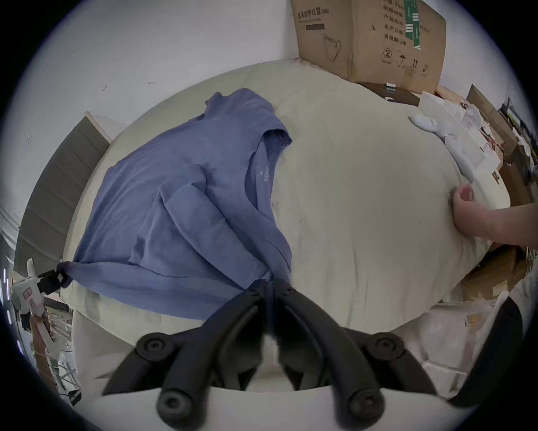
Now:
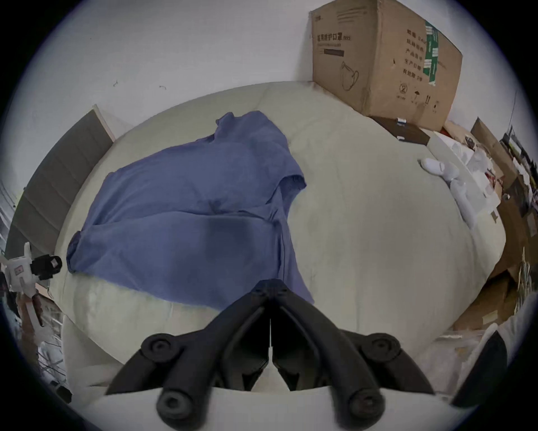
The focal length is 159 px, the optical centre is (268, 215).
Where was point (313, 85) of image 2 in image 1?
[299, 61]
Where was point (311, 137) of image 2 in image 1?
[296, 103]
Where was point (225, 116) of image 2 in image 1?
[214, 96]
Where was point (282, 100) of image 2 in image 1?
[268, 76]
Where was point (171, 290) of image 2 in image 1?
[166, 251]
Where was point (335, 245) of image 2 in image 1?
[324, 189]
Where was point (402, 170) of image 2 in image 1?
[392, 125]
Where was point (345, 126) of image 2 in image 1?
[331, 91]
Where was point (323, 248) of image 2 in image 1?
[312, 192]
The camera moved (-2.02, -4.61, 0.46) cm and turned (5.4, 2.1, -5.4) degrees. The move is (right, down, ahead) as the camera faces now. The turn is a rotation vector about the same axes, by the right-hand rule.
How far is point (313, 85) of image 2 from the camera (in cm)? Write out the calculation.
Match in image 1: (299, 61)
Lens distortion: too large to triangulate
Depth by eye ≈ 63.8 cm
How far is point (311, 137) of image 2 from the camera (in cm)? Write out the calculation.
Match in image 1: (296, 103)
Lens distortion: too large to triangulate
Depth by eye ≈ 32.4 cm
